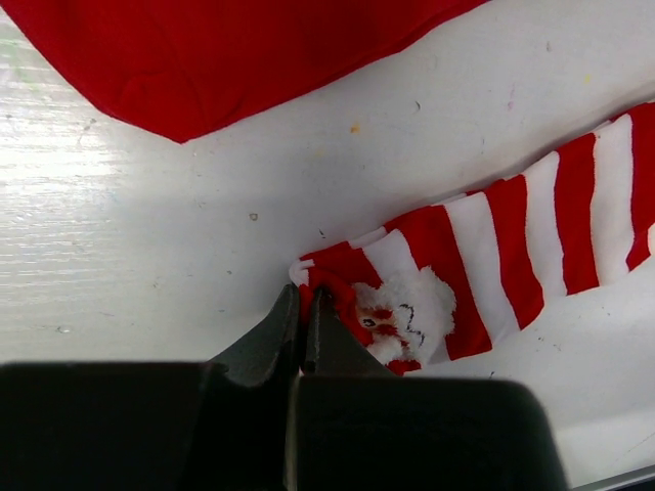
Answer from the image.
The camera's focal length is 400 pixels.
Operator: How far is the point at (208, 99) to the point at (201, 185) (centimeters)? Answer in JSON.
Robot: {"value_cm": 3.1}
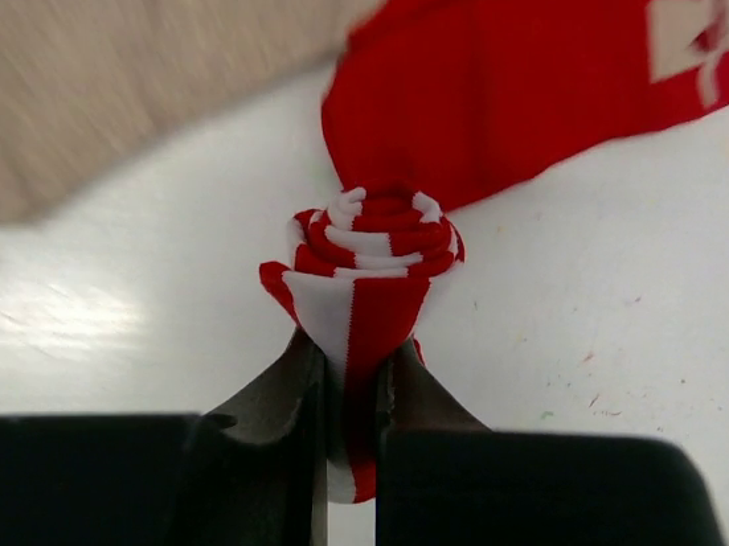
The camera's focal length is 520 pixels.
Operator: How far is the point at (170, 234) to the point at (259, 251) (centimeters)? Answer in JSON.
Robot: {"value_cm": 3.6}
